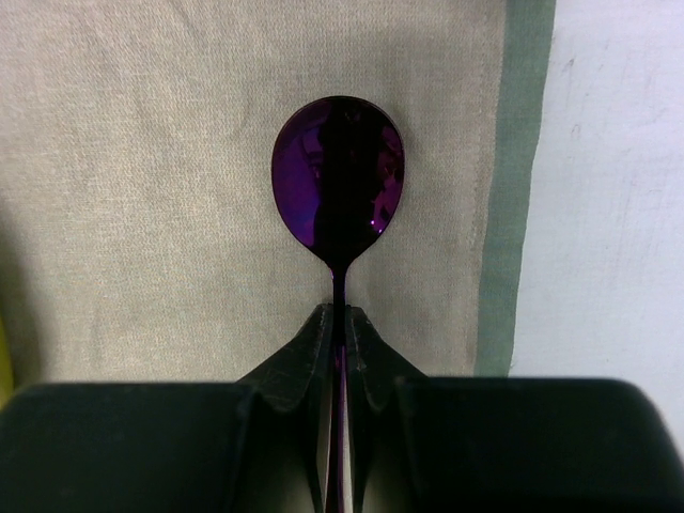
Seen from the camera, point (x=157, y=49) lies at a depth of 11.8 cm.
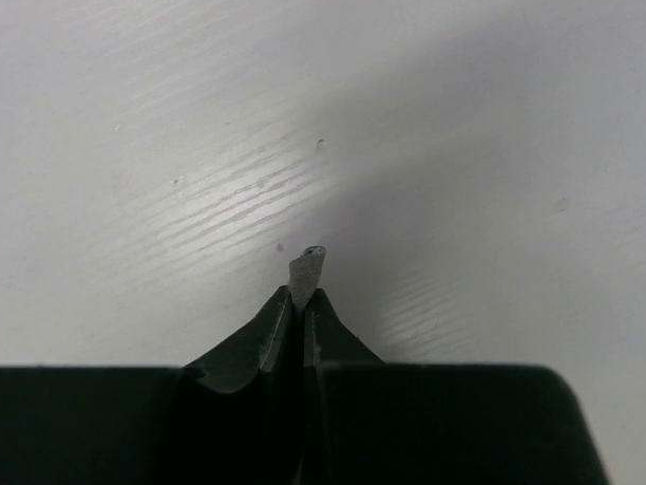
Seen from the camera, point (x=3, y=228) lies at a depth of 14.3 cm.
